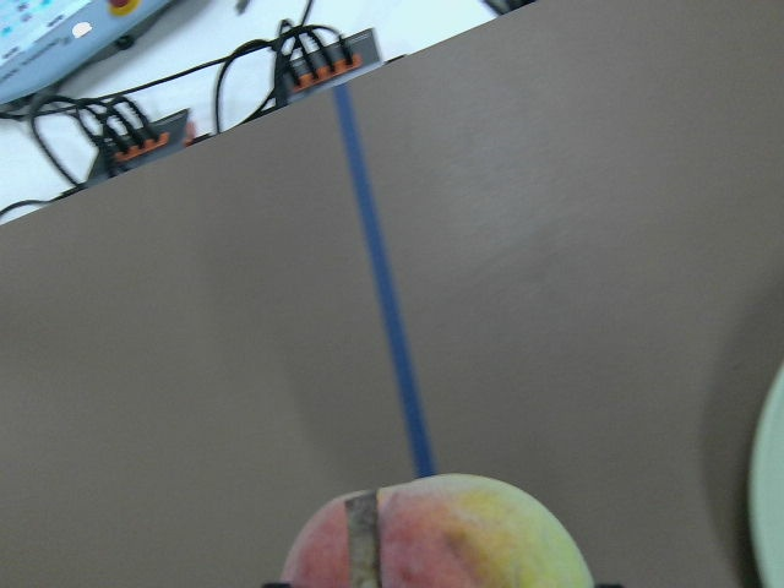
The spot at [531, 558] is 152 mm above the table.
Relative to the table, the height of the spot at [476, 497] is 152 mm.
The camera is 296 mm above the table.
